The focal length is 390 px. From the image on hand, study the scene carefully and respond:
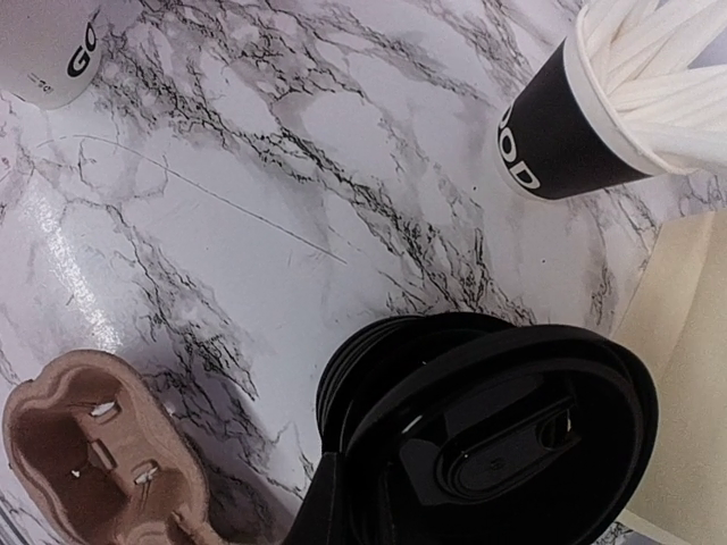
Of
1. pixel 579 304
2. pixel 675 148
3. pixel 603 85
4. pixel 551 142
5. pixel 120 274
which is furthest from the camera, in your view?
pixel 579 304

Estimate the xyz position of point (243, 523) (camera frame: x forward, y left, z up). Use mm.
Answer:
(186, 63, -146)

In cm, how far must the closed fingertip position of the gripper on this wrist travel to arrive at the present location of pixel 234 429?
12.2

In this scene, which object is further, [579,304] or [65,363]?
[579,304]

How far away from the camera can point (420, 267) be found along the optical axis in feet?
0.698

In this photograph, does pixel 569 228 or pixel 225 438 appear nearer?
pixel 225 438

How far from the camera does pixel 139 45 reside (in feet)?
0.656

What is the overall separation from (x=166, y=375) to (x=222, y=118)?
14.6cm

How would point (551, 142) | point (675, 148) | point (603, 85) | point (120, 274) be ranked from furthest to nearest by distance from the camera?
point (120, 274) → point (551, 142) → point (603, 85) → point (675, 148)

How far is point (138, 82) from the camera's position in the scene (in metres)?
0.198

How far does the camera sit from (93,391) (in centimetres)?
16.2

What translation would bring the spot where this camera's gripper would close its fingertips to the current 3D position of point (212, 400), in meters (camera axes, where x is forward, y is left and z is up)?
(0.097, 0.076, -0.017)

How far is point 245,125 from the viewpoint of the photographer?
0.206m

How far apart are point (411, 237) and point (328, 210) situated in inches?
1.88

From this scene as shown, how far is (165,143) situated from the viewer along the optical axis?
198 millimetres

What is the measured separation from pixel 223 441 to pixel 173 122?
0.181m

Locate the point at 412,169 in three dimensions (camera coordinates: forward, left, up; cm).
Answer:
(21.7, -3.4, 5.7)

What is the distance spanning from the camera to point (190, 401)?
18.9 centimetres

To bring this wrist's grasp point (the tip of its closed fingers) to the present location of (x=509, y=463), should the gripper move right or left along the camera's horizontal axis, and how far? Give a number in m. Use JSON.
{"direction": "right", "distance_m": 0.043}

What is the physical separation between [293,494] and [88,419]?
125mm

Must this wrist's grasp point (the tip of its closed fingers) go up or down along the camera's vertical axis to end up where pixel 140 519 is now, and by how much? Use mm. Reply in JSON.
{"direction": "down", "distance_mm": 70}

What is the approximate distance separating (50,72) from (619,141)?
0.929 feet

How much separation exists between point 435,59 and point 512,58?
0.206 feet

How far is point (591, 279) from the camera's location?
0.754ft

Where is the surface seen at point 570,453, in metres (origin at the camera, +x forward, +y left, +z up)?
(0.098, -0.066, -0.056)

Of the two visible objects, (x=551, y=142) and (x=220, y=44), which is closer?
(x=551, y=142)

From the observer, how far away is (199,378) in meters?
0.191
